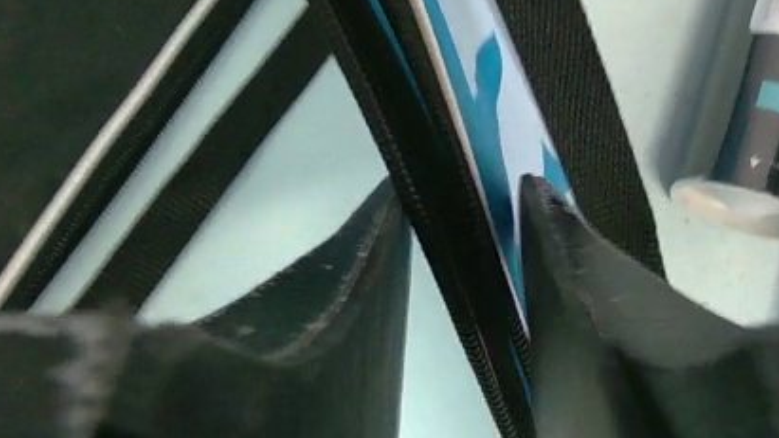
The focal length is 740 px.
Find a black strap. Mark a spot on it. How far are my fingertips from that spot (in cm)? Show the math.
Where the fingertips would meet: at (465, 194), depth ~ 14.9 cm
Black strap: at (186, 200), depth ~ 24.9 cm
Forward = object depth - fingertip depth = 24.9 - 14.9 = 10.0 cm
Right of the fingertips ~ -9.5 cm
Down from the fingertips ~ 1.3 cm
Distance = sqrt(forward**2 + right**2 + down**2) = sqrt(10.0**2 + (-9.5)**2 + 1.3**2) = 13.9 cm
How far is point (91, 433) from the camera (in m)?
0.033
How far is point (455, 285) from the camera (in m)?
0.143
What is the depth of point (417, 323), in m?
0.288
